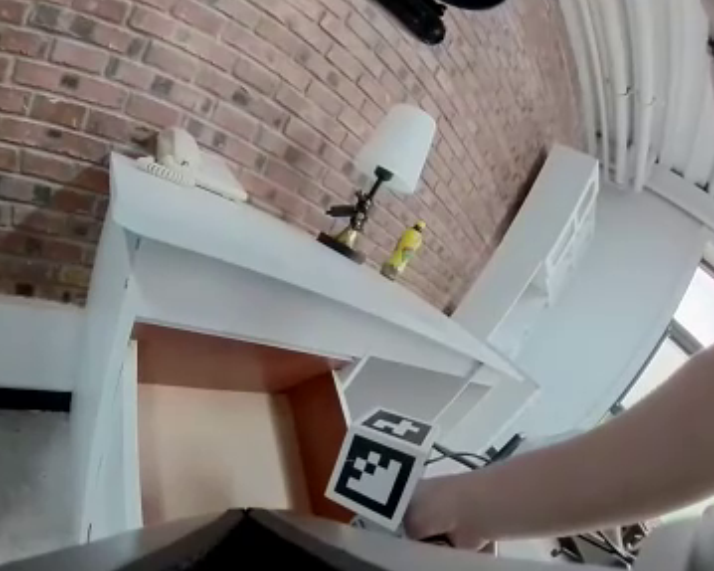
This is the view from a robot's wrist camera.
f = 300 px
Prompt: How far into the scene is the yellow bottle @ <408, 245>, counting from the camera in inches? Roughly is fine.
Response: 41 inches.

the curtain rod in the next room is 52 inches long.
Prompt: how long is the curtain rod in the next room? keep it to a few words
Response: 52 inches

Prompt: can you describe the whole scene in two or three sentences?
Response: a white piece of furniture stands against a brick wall, with a telephone, a lamp and a small bottle on top. one of its drawers is pulled out and looks empty. someone's arm reaches in from the right, next to a cube with black and white marker patterns.

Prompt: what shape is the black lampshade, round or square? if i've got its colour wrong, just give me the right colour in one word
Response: white

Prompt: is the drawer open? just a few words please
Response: yes, it's open

